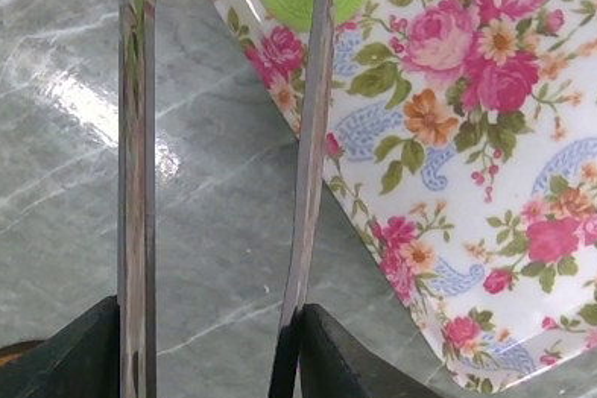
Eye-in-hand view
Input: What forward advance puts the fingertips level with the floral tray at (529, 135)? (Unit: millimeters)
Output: 118 millimeters
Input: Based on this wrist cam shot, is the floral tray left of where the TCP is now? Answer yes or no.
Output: No
